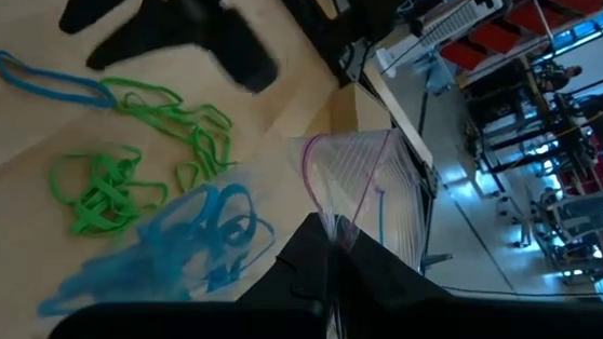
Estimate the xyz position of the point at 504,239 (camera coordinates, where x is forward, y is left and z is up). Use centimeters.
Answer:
(377.7, -215.0, -74.0)

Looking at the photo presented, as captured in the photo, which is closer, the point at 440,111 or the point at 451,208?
the point at 451,208

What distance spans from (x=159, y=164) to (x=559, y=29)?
410.3 centimetres

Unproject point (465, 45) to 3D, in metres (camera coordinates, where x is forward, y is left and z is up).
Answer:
(3.534, -1.633, 1.237)

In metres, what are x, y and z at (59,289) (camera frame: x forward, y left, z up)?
(0.227, 0.161, -0.080)

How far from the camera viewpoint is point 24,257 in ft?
0.715

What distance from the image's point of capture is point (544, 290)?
3.847 meters

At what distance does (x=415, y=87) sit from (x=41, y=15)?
349.0 cm

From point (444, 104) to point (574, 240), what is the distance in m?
2.028

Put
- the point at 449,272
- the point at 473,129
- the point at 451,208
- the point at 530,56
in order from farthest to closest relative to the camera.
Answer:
the point at 473,129 → the point at 530,56 → the point at 451,208 → the point at 449,272

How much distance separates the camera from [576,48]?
3.619 m

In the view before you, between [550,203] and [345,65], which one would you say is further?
[550,203]

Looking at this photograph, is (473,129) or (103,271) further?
(473,129)

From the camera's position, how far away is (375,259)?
0.237ft

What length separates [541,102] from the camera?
370.9 centimetres

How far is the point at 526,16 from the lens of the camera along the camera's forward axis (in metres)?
3.314

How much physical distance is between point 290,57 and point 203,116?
225 millimetres

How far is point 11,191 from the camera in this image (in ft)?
0.736

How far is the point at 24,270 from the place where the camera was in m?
0.216

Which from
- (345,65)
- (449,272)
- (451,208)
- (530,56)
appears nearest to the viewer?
(345,65)

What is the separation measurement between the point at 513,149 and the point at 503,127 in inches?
10.64

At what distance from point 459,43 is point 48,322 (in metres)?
4.002

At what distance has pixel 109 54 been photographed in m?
0.222
